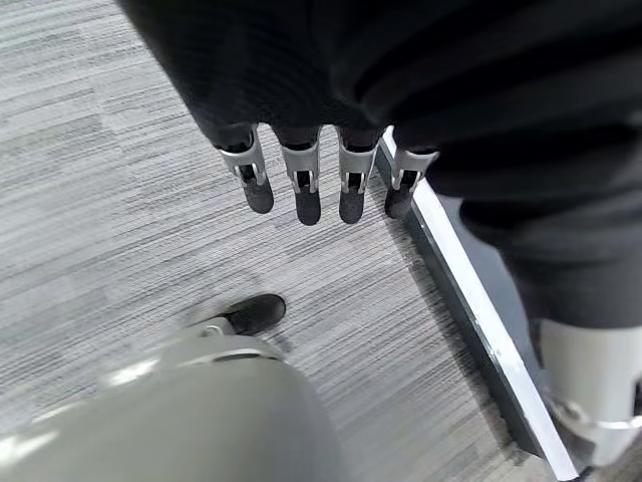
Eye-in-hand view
Looking at the spot at pixel <507, 173> and the spot at pixel <15, 383>, what sits nearer the lens is the spot at pixel <507, 173>.
The distance from the camera to the spot at pixel <354, 410> is 53.9 cm.
The distance from the spot at pixel <295, 252> to the spot at pixel <185, 191> is 21.3 cm.
The distance between the camera and the spot at pixel <185, 191> comes out to 53.4 cm.
The camera sees the spot at pixel <295, 252> at a depth of 55.9 cm.
The range from the camera to the spot at pixel <181, 154> is 54.0 cm.
The spot at pixel <236, 218> lies at roughly 54.6 cm from the camera.
